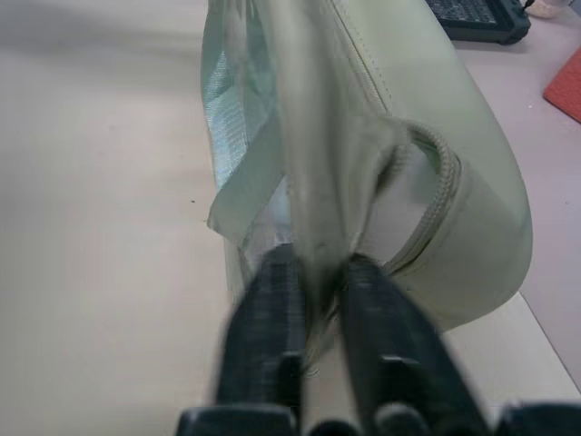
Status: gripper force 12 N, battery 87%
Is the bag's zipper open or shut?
The zipper is at least partly open.
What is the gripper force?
The gripper force is 12 N.
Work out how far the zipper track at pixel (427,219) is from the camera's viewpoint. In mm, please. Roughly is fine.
90 millimeters
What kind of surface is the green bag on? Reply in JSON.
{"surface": "pale, smooth tabletop"}
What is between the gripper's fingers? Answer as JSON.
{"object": "part of the pale green bag", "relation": "between", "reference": "the gripper's fingers"}
